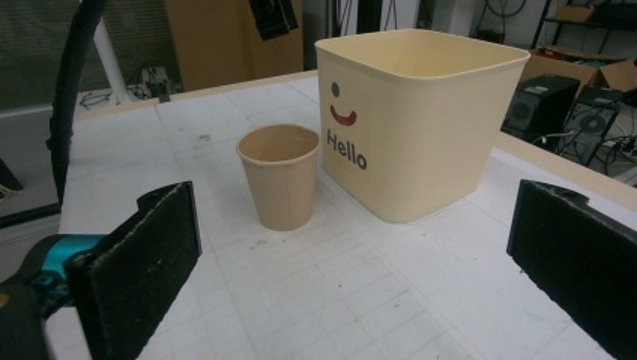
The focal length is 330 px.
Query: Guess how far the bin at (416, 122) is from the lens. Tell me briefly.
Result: About 10.0 inches.
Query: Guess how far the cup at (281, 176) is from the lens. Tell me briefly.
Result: About 10.5 inches.
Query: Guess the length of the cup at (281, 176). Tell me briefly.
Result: Somewhere around 4.0 inches.
